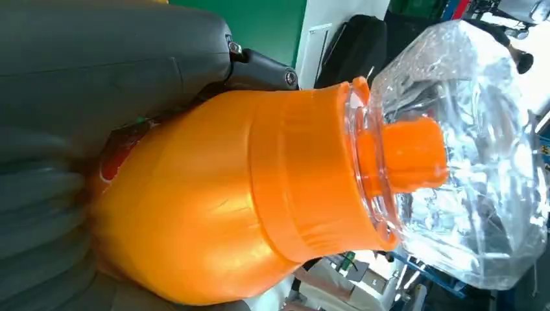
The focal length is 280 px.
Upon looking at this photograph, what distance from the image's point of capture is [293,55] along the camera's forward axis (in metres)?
0.64

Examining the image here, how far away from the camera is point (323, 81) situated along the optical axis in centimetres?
78.5

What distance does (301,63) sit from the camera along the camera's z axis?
2.252 feet

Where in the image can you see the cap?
(454,156)

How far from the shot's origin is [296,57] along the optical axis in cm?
65.3

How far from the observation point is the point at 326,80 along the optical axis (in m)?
0.78
